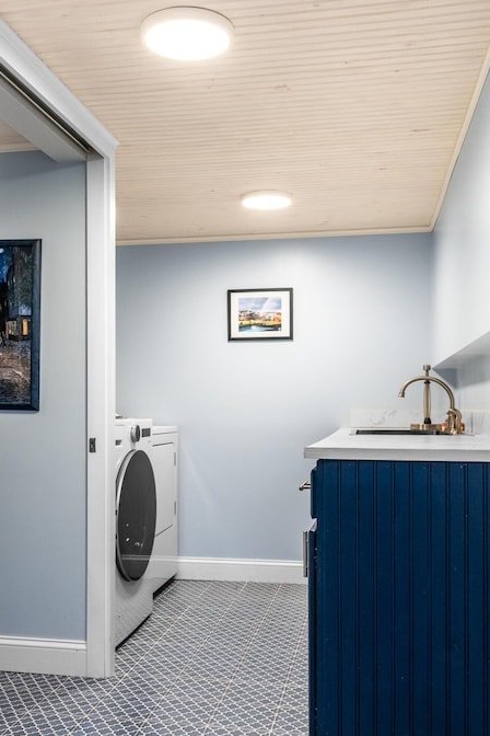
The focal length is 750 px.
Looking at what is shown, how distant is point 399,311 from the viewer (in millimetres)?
4547

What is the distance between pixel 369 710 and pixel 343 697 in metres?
0.07

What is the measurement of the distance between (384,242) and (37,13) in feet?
9.34

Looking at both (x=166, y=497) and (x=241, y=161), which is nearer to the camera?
(x=241, y=161)

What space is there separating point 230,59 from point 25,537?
1.92 m

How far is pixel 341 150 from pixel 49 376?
5.10ft

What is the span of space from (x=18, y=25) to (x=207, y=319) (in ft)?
8.73

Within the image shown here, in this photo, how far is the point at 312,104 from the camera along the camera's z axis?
9.16 feet

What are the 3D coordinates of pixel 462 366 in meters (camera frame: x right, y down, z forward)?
(1.13, -0.01, 3.96)

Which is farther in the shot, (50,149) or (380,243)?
(380,243)

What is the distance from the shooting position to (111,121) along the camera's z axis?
2.93 m

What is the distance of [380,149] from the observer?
3251 millimetres

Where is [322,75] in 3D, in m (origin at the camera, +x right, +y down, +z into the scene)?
(0.25, -0.97, 2.54)

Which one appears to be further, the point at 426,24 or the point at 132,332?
the point at 132,332

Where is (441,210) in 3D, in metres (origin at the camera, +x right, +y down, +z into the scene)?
(1.01, -0.81, 3.97)

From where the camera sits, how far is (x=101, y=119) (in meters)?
2.91

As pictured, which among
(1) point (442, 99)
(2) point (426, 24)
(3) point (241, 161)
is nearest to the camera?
(2) point (426, 24)

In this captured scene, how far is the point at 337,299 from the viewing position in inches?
181

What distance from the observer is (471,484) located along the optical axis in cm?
188

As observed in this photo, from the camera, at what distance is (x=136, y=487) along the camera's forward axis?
3477mm

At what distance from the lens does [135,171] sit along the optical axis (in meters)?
3.53

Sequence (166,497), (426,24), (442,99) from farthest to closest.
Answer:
(166,497) > (442,99) > (426,24)

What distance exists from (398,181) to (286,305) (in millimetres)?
1187
